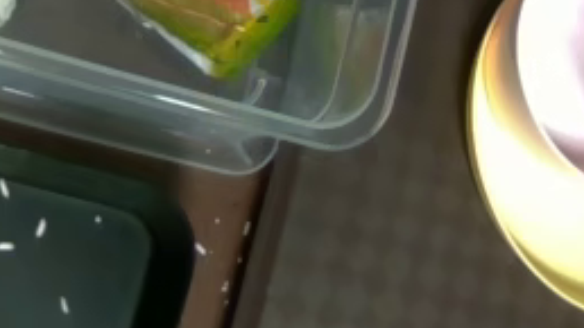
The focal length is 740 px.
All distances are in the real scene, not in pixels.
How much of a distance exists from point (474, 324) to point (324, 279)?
0.08m

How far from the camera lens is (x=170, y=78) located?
0.30 meters

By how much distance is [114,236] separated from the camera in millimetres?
296

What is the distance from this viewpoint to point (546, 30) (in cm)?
36.6

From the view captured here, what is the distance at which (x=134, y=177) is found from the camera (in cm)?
30.0

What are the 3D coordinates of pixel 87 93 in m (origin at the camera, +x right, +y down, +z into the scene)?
(-0.064, -0.023, 0.235)

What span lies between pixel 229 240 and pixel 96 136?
6.9 cm

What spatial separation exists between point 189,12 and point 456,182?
14.6cm

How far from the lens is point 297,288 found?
317 millimetres

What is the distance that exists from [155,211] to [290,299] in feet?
0.22

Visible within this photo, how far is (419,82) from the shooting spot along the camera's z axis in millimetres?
343

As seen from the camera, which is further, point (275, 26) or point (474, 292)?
point (474, 292)

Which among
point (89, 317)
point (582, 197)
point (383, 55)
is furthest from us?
point (582, 197)

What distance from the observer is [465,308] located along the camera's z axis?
34.2 centimetres

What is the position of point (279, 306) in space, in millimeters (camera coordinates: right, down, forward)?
(-5, 59, 314)

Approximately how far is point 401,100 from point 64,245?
0.521ft

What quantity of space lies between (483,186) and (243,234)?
0.11 metres

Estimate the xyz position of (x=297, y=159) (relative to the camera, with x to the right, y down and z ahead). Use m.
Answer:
(0.003, -0.002, 0.320)

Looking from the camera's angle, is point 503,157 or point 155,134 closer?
point 155,134

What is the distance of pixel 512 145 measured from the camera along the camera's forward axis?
352 mm

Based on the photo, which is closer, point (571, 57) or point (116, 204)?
point (116, 204)

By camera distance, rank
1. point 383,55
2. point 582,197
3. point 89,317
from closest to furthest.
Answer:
point 383,55
point 89,317
point 582,197

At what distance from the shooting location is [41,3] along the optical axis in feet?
0.94
